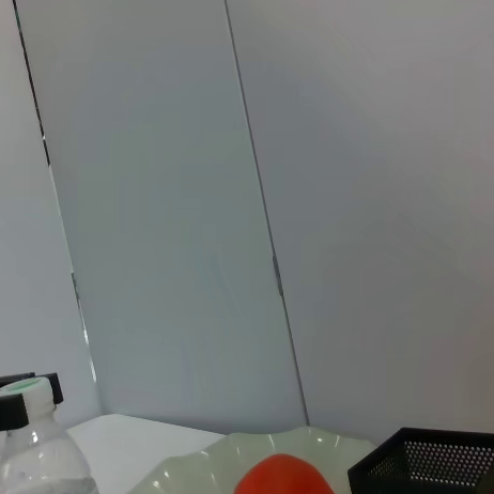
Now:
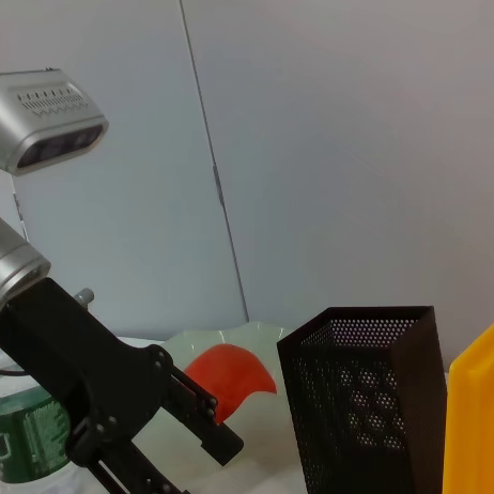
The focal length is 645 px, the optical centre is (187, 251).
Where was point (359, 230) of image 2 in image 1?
[429, 331]
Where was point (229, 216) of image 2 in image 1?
[288, 307]
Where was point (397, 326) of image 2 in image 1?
[479, 455]
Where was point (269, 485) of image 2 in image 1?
out of view
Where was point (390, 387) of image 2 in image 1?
out of view
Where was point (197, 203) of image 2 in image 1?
[254, 292]
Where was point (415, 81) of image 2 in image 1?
[489, 182]
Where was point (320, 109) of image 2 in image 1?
[386, 205]
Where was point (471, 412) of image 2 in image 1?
out of view
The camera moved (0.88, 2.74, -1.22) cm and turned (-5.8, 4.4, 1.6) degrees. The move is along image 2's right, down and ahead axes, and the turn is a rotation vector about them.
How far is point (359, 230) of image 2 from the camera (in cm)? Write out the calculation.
Same point in image 1: (429, 331)
Lens distortion: small
Without the rotation = (429, 331) rotated by (5.8, -4.4, -1.6) degrees = (374, 258)
Parallax in y = 258 - 230 = 28 px
Pixels from centre = 258 - 251 = 7 px
Depth = (focal length * move down - pixels from centre * move ahead) / parallax = (645 * 2.74 - 7 * (-1.22)) / 28 = (1767.3 - (-8.54)) / 28 = 1775.84 / 28 = 63.4 cm
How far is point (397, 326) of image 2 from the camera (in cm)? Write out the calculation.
Same point in image 1: (479, 455)
Lens distortion: small
Without the rotation = (479, 455) rotated by (5.8, -4.4, -1.6) degrees = (419, 373)
Parallax in y = 373 - 326 = 47 px
Pixels from centre = 373 - 251 = 122 px
Depth = (focal length * move down - pixels from centre * move ahead) / parallax = (645 * 2.74 - 122 * (-1.22)) / 47 = (1767.3 - (-148.84)) / 47 = 1916.14 / 47 = 40.8 cm
